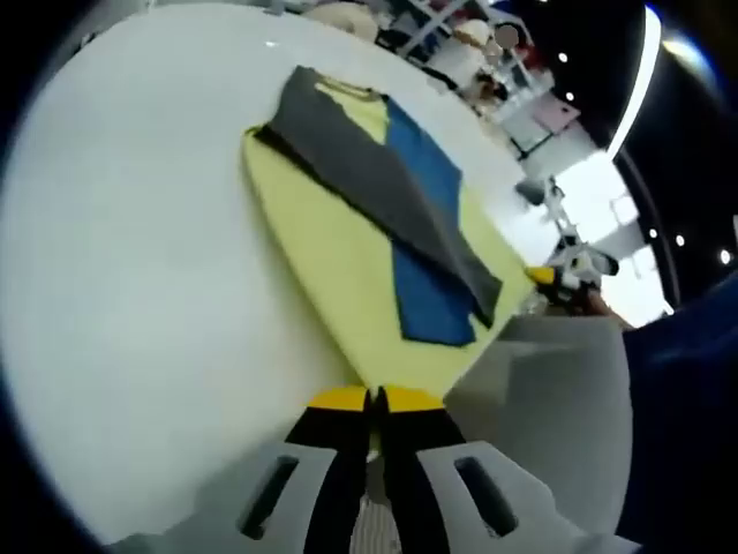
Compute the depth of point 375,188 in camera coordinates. 21.2 centimetres.
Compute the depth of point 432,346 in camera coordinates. 17.9 centimetres.
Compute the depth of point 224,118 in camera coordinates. 15.7 centimetres.
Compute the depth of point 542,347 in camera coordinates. 24.8 centimetres.
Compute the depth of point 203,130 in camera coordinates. 14.0 centimetres.
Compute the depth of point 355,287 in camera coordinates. 16.1 centimetres.
